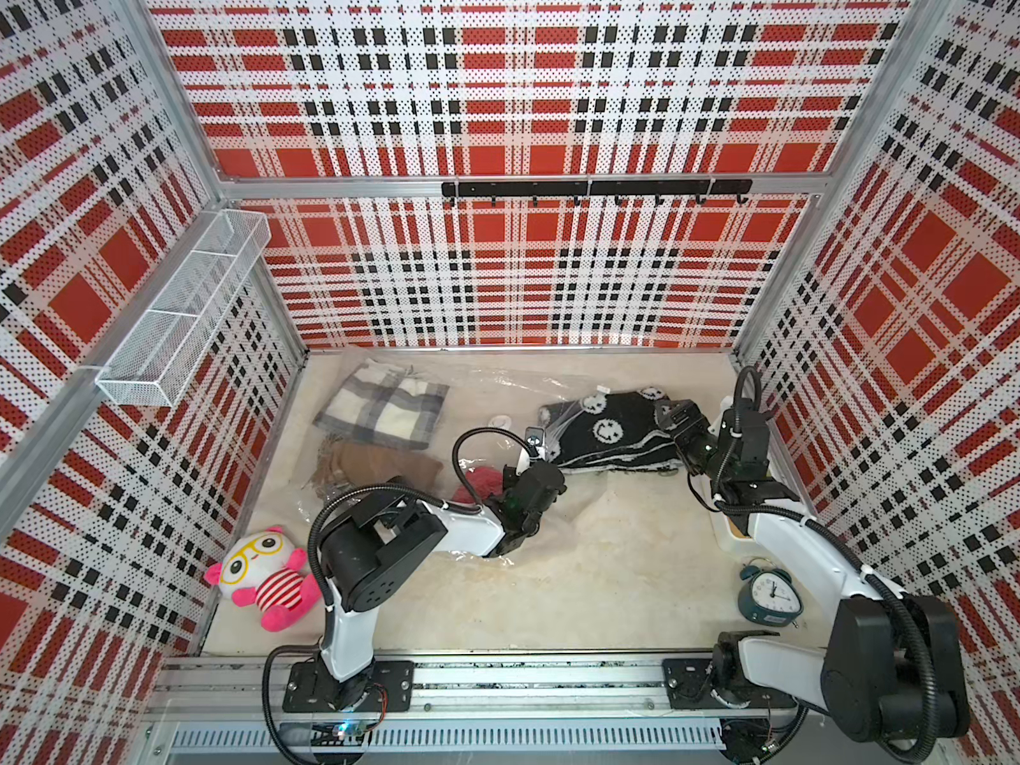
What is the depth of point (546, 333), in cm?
128.0
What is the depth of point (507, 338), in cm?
128.3
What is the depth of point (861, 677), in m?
0.415
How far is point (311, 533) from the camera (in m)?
0.491
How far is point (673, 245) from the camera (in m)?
1.051
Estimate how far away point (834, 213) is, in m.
0.936
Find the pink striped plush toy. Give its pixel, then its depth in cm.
(262, 570), 79.0 cm
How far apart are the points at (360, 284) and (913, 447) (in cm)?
113.3
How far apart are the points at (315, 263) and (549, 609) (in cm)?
88.8
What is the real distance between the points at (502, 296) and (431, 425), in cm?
37.9
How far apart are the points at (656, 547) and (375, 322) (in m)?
0.859
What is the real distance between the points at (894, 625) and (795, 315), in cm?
79.1
